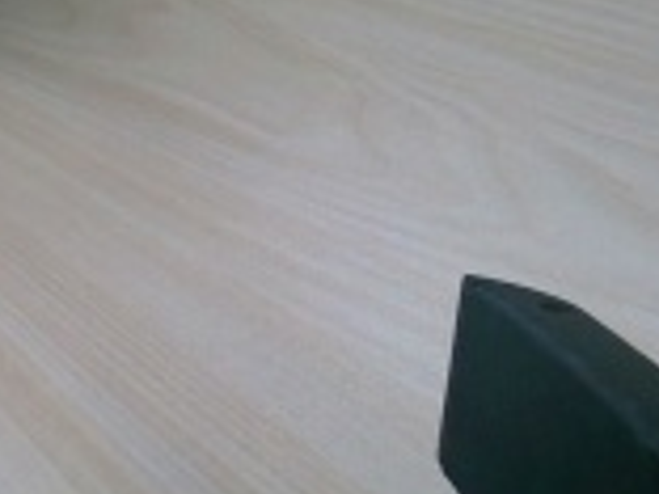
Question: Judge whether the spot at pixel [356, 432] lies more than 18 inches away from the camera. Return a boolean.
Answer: false

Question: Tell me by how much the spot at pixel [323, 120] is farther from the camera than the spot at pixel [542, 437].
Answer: 6.4 inches

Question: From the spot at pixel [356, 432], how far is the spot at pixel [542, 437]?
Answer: 3.9 inches

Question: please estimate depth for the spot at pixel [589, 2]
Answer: 10.3 inches

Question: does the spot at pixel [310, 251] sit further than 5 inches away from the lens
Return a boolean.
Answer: true

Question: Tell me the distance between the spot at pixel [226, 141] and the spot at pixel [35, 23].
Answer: 4.5 inches

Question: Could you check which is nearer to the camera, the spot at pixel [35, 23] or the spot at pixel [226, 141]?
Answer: the spot at pixel [226, 141]

